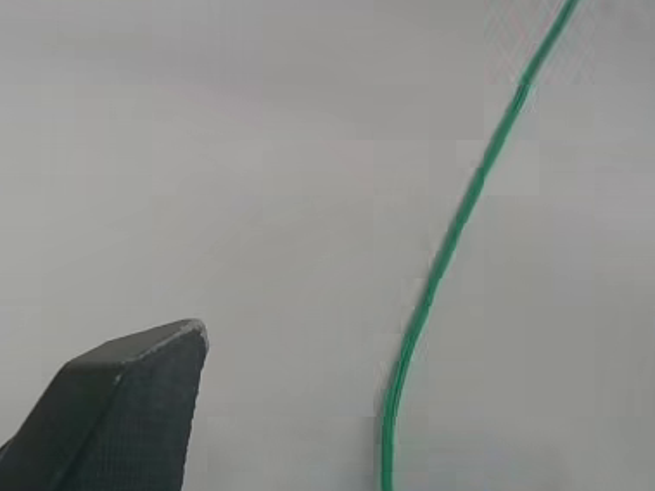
1. depth of the point at x=598, y=11
Give it in m.
0.202 meters.
2. Can you tell if the point at x=391, y=305 is closer to the camera than the point at x=514, y=89? True or false?
True.
3. How far is the point at x=419, y=363 from me, looking through this camera in m?
0.137 meters.
4. Find the distance between the point at x=87, y=474 and the camera. Give it in m.
0.065 meters.
5. Based on this photo, what's the distance between the point at x=87, y=474 and the point at x=598, y=11 in m?
0.195 meters.
